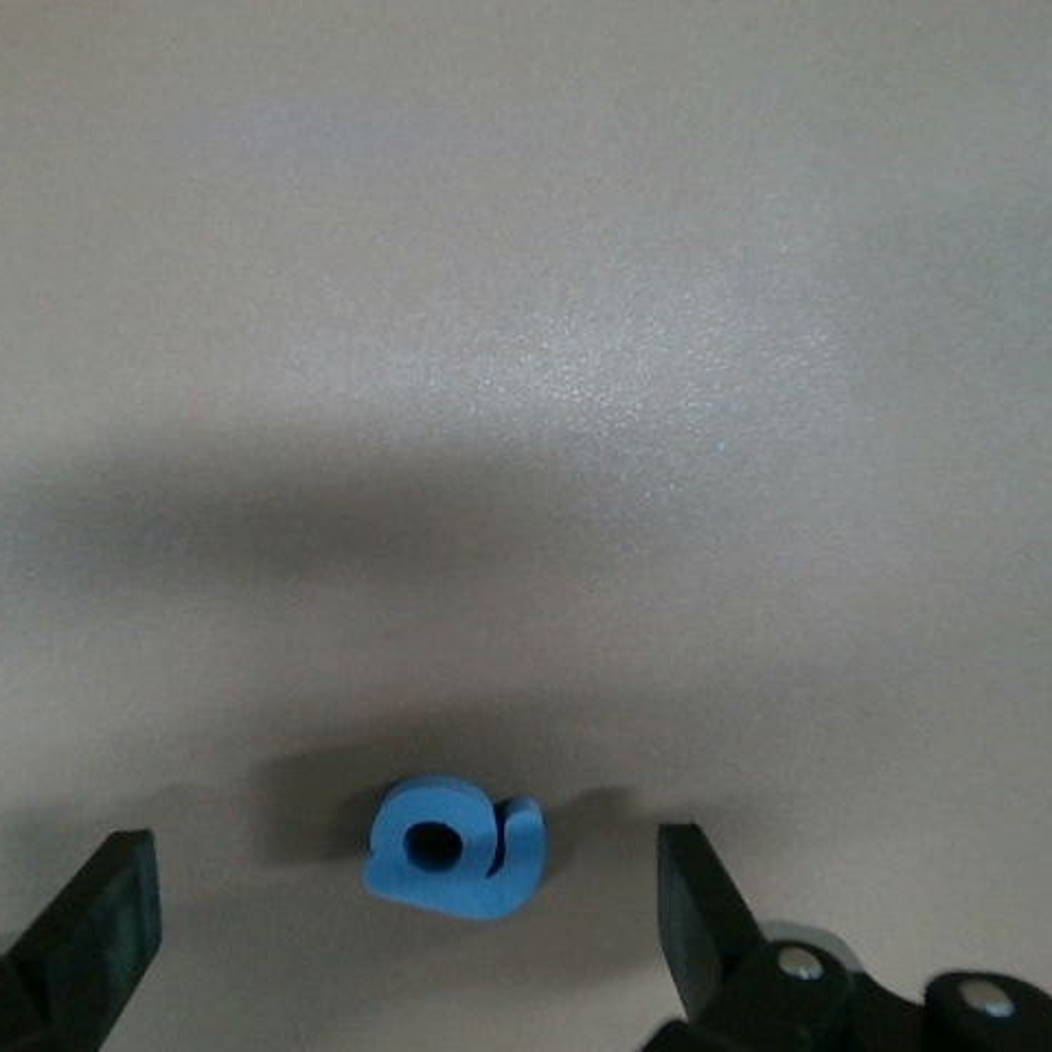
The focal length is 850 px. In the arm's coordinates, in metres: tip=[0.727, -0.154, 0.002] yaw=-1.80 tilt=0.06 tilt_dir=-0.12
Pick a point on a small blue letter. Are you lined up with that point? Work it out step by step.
Small blue letter: pixel (454, 851)
Where the gripper would land: (409, 838)
Gap right in the picture ≈ 0.009 m
Gap up in the picture ≈ -0.003 m
Picture right, in the arm's axes = (cos(yaw), sin(yaw)) = (cos(-1.80), sin(-1.80)) = (-0.227, -0.974)
Picture up, in the arm's axes = (-sin(yaw), cos(yaw)) = (0.974, -0.227)
Move = gap right × picture right + gap up × picture up = 0.009 × (-0.227, -0.974) + (-0.003) × (0.974, -0.227) = (-0.005, -0.008) m
Goal = tip + move = (0.727, -0.154) + (-0.005, -0.008) = (0.722, -0.162) m
Distance to move = √((-0.005)² + (-0.008)²) = 0.009 m
Lined up (within 0.02 m)? 0.009 < 0.02, so yes
